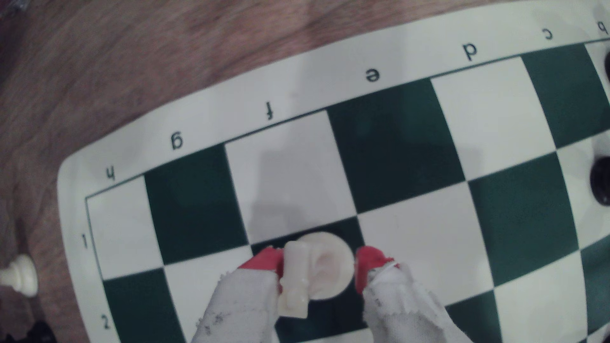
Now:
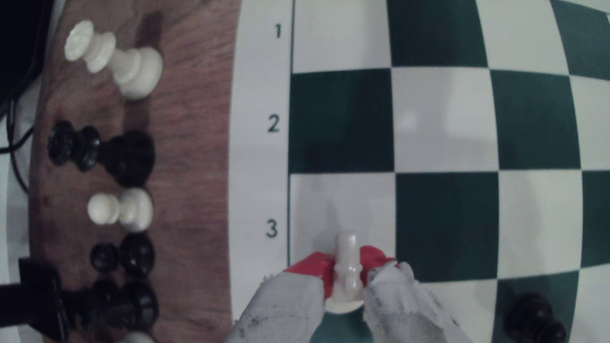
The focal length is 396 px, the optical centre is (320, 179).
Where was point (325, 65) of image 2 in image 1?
[119, 269]
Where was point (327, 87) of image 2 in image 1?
[126, 289]
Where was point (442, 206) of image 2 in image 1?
out of view
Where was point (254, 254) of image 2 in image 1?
out of view
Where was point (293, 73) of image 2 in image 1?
[103, 278]
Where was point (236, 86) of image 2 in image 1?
[76, 289]
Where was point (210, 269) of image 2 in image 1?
out of view
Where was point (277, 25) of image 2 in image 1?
[83, 231]
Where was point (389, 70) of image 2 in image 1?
[162, 267]
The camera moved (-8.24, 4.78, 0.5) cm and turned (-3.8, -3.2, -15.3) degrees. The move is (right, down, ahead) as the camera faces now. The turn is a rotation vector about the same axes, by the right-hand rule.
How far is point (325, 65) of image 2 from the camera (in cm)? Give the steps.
Match in image 1: (119, 269)
Lens distortion: too large to triangulate
Depth by eye ≈ 14.0 cm
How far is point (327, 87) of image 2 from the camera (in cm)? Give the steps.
Match in image 1: (126, 289)
Lens distortion: too large to triangulate
Depth by eye ≈ 13.9 cm
